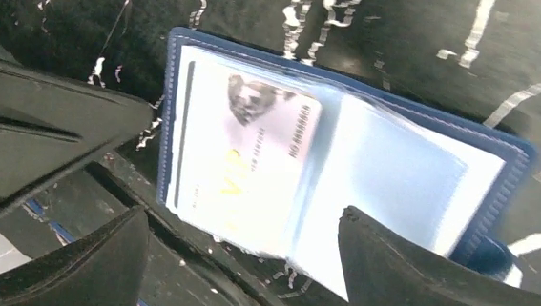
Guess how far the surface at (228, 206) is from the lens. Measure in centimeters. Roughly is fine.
I'd say 21 centimeters.
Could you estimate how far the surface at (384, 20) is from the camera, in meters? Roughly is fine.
It's 0.16 meters away.
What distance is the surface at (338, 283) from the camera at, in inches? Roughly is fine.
The depth is 8 inches.
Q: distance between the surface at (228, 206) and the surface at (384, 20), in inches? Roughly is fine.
I get 4 inches.
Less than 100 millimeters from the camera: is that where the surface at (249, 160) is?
No
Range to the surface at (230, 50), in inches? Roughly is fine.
About 7 inches.
